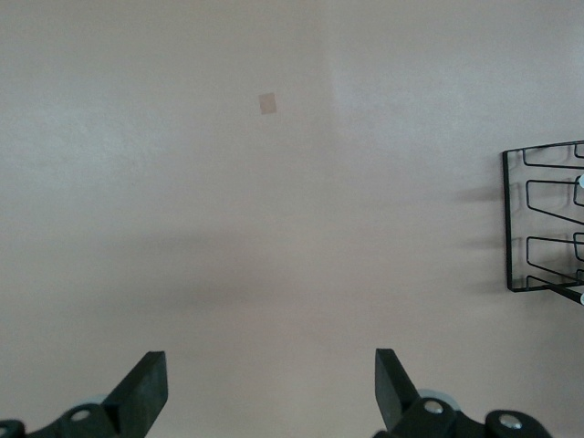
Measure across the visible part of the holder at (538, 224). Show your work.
Actual size ≈ 22.8 cm
Edges: (542, 145), (542, 289)
Size in pixels = 289 - 145 = 144 px
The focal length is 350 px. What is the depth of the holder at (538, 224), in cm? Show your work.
Depth = focal length · actual size / size in pixels = 350 · 22.8 / 144 = 55.4 cm
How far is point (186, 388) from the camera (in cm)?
62.2
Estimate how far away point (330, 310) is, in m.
0.59
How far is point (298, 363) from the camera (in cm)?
60.6
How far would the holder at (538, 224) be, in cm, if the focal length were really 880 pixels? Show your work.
Depth = focal length · actual size / size in pixels = 880 · 22.8 / 144 = 139.3 cm
